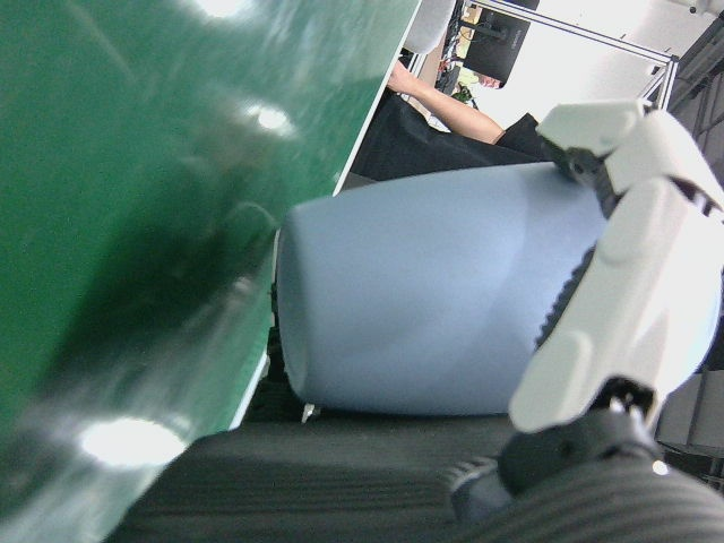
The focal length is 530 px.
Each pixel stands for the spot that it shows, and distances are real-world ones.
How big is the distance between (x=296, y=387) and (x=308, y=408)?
18mm

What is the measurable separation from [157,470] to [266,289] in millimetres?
87

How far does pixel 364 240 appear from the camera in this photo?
11.2cm

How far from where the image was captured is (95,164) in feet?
0.35

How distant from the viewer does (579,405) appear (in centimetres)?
7.3

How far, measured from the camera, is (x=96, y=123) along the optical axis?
10.2 cm

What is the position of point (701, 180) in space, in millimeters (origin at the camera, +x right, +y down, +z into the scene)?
(53, -15, 81)

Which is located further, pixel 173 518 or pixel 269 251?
pixel 269 251

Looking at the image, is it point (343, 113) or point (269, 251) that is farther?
point (343, 113)

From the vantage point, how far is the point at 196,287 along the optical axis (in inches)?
6.69

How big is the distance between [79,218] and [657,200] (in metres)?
0.11

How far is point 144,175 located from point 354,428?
76 millimetres

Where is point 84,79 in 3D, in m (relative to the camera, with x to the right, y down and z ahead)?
(-0.051, -0.036, 0.095)

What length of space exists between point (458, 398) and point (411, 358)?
0.01 m

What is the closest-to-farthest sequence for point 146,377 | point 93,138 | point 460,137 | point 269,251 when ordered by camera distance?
point 93,138
point 146,377
point 269,251
point 460,137

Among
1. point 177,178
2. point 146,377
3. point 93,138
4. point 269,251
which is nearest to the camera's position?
point 93,138

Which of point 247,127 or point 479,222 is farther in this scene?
point 247,127

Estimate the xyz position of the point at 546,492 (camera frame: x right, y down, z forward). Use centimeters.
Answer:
(2.2, 2.7, 6.4)

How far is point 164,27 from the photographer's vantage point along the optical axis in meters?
0.11

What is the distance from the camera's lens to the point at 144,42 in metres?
0.11

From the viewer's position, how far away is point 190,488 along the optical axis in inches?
3.04

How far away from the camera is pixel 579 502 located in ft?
0.20
